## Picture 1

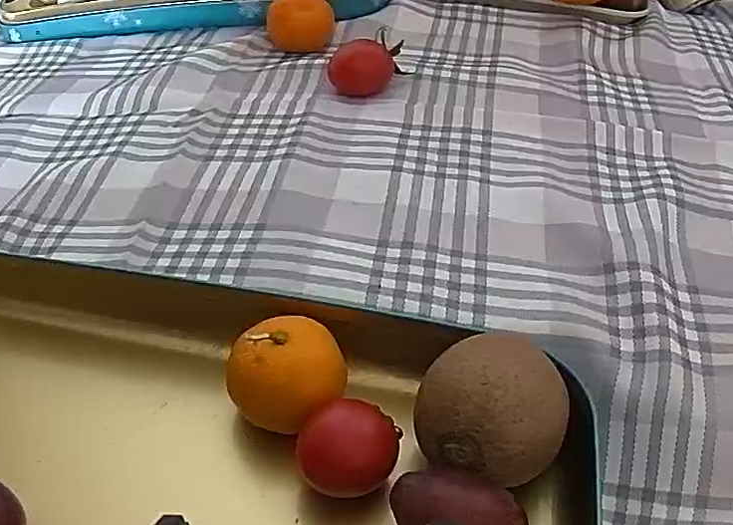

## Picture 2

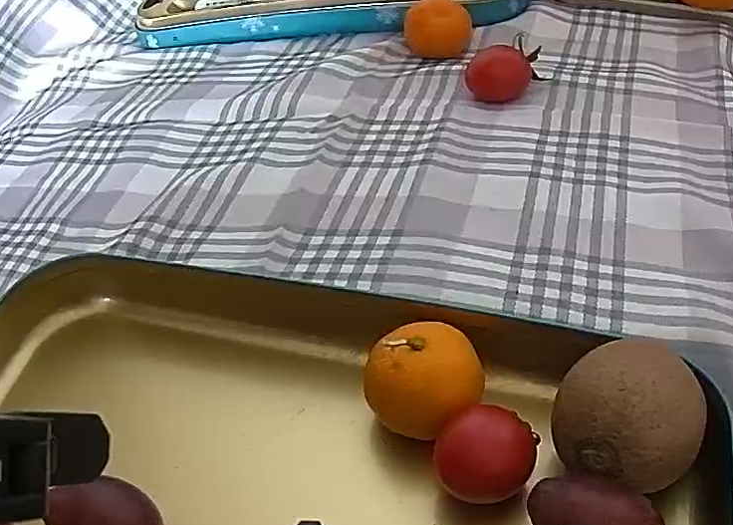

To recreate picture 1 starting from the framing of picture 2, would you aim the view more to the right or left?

Right.

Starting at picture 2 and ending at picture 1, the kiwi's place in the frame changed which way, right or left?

Left.

